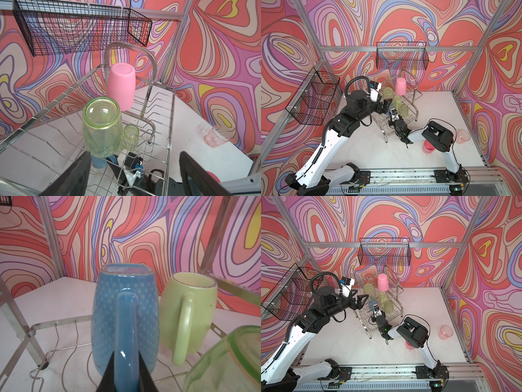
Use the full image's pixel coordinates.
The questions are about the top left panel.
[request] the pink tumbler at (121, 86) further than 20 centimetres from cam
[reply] yes
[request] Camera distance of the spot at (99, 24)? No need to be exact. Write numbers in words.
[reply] forty-eight centimetres
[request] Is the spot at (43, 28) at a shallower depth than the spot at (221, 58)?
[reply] yes
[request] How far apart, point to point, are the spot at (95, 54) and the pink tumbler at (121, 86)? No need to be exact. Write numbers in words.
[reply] thirty-seven centimetres
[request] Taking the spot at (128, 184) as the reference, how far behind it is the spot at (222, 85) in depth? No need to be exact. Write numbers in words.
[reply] thirty-one centimetres
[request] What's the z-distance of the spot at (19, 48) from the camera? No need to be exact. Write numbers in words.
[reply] thirty-nine centimetres
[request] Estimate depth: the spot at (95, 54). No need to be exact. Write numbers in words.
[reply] fifty-five centimetres
